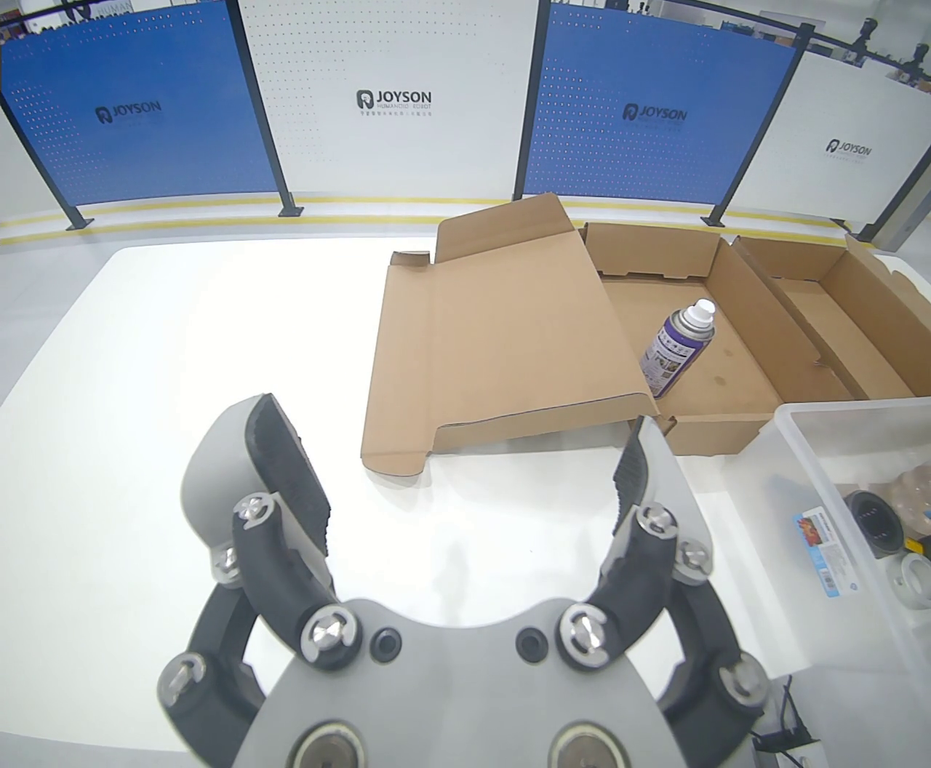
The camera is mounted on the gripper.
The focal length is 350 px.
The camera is 30 centimetres above the table.
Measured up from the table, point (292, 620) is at 23 centimetres.
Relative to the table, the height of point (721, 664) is 23 centimetres.
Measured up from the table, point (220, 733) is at 22 centimetres.
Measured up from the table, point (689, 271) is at 2 centimetres.
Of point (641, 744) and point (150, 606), point (150, 606) is lower.
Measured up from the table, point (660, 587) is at 23 centimetres.
